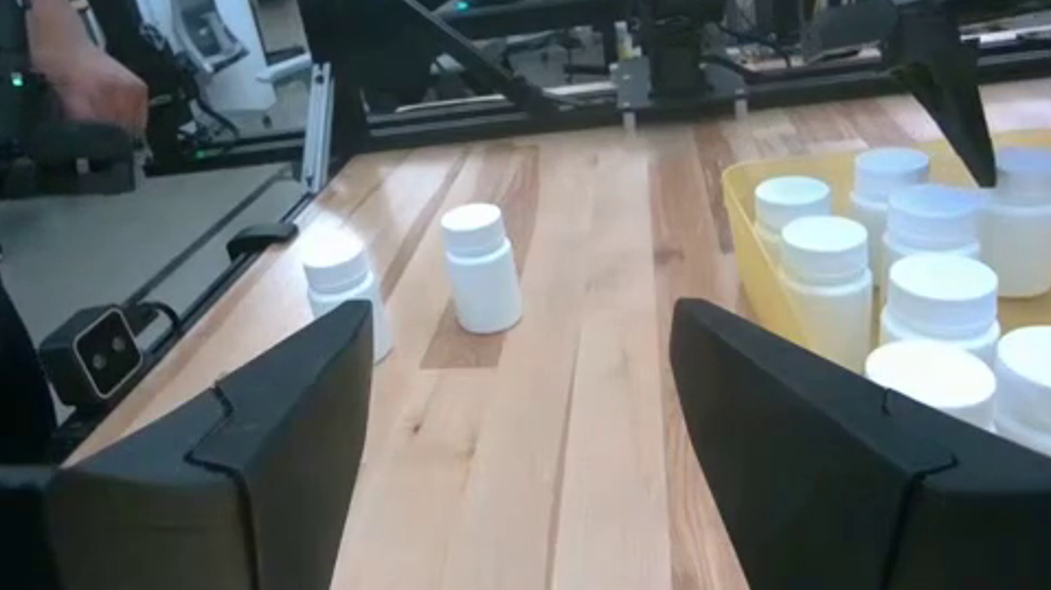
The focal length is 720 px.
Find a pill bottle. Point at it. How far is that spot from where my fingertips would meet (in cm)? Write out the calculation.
Where the fingertips would meet: pixel (527, 325), depth ≈ 10.9 cm
Pill bottle: pixel (1021, 211), depth ≈ 34.2 cm
Ahead = object depth - fingertip depth = 34.2 - 10.9 = 23.3 cm
Right of the fingertips ≈ 26.2 cm
Down from the fingertips ≈ -1.5 cm
Distance = sqrt(ahead^2 + right^2 + down^2) = sqrt(23.3^2 + 26.2^2 + (-1.5)^2) = 35.1 cm
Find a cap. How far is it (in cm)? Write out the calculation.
Location: (793, 196)
Edge pixels: (756, 211), (827, 186)
Span in the image = sqrt((827 - 756)^2 + (211 - 186)^2) = 75 px
True span ≈ 3.6 cm
Distance from the camera = focal length * true span / span in the image = 720 * 3.6 / 75 = 34.6 cm
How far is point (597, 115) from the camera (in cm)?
74.5
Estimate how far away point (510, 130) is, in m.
0.771
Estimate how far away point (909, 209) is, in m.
0.326
